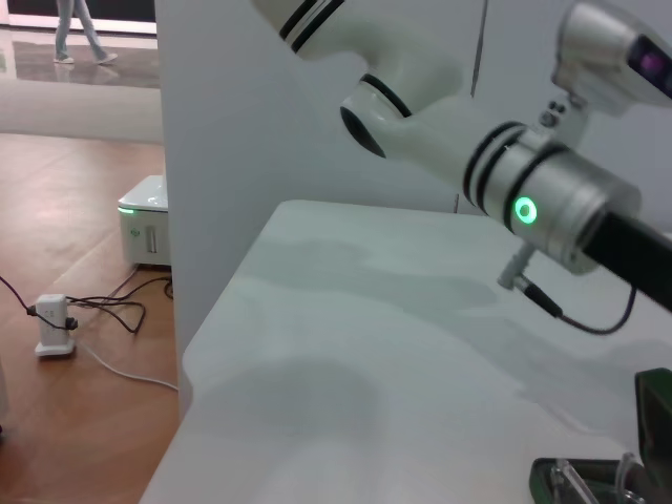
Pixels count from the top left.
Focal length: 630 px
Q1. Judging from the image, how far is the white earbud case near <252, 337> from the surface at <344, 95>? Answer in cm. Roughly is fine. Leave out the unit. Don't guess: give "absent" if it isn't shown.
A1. absent

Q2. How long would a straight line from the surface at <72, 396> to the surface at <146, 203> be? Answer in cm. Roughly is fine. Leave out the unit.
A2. 81

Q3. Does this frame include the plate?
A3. no

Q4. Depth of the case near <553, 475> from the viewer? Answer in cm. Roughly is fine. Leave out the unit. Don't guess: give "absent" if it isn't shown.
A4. 35

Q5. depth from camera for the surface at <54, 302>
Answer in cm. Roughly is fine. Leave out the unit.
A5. 170

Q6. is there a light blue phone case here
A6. no

